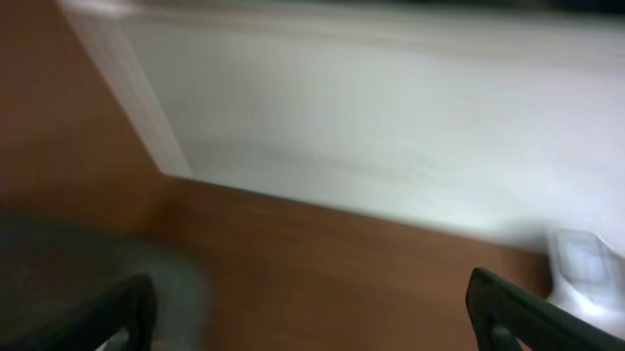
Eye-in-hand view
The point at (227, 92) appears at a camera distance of five hundred thirty-three millimetres.
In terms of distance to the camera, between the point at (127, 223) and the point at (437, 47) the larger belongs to the point at (127, 223).
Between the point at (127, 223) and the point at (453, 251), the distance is six hundred fifty-four millimetres.
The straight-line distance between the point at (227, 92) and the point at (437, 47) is three hundred thirty-two millimetres.
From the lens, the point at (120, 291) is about eighty-one millimetres away.
